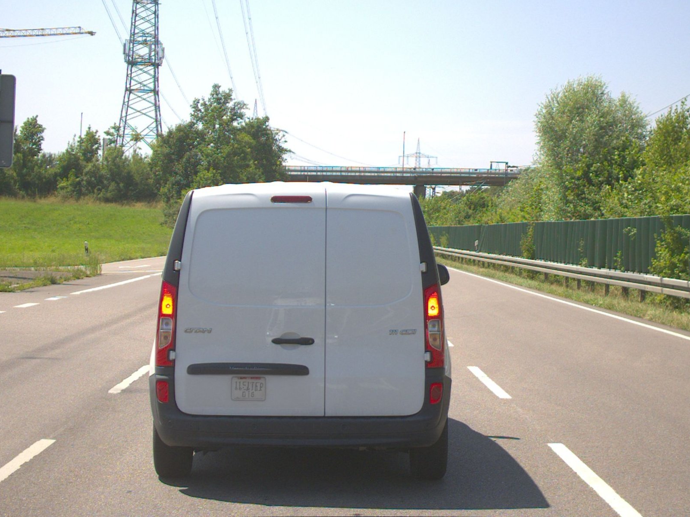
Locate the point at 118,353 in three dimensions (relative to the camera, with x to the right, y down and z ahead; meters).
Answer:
(-2.74, 1.15, 17.91)

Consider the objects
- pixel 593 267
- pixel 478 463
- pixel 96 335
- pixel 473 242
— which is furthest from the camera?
pixel 473 242

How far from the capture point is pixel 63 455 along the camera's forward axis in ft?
32.3

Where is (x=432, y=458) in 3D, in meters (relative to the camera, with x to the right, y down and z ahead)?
(0.51, 1.15, 8.54)

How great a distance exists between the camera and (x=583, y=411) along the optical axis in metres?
12.6

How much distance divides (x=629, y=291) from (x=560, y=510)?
27870mm

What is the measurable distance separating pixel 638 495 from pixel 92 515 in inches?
122

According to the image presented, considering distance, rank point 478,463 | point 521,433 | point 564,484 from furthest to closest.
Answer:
1. point 521,433
2. point 478,463
3. point 564,484

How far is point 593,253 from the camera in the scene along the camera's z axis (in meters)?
39.1

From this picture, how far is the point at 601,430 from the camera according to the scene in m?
11.4

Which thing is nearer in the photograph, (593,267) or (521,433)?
(521,433)

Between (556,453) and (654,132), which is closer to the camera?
(556,453)

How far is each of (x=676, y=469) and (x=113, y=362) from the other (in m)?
8.45

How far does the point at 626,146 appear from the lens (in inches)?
2118

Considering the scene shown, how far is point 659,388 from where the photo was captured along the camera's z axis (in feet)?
47.8

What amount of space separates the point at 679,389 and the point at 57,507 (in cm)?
822

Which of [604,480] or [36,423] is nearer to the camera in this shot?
[604,480]

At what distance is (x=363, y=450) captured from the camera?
8221mm

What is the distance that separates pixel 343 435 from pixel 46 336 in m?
12.5

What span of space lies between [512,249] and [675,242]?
27755 millimetres

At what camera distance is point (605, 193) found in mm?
52229

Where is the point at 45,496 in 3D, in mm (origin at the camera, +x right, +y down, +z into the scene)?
(-1704, 1349, 8427)

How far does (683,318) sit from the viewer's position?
2574cm
